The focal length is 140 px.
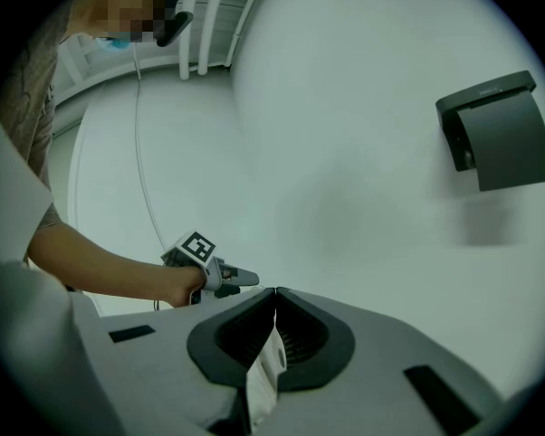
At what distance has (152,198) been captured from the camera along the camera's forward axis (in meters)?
0.774

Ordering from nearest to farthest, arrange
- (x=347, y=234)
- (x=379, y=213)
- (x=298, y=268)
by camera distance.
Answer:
(x=379, y=213)
(x=347, y=234)
(x=298, y=268)

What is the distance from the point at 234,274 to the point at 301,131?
54.6 cm

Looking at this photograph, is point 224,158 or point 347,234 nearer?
point 347,234

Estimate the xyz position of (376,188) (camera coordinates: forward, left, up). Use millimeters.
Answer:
(291, -263, 75)

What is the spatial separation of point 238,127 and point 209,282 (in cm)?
129.3

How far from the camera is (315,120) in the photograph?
0.404 metres

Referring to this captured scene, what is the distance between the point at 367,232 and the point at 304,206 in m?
0.286

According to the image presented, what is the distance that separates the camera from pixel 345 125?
12.38 inches

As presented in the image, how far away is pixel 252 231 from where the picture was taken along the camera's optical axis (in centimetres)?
104.8

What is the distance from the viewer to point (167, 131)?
2.747ft

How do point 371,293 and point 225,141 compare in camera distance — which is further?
point 225,141

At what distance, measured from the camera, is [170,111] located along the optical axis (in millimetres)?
850

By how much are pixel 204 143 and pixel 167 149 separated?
295 mm

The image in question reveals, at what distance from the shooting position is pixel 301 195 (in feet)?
1.898

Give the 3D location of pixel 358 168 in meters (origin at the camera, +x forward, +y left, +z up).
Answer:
(0.323, -0.233, 0.136)

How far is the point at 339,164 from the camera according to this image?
375mm
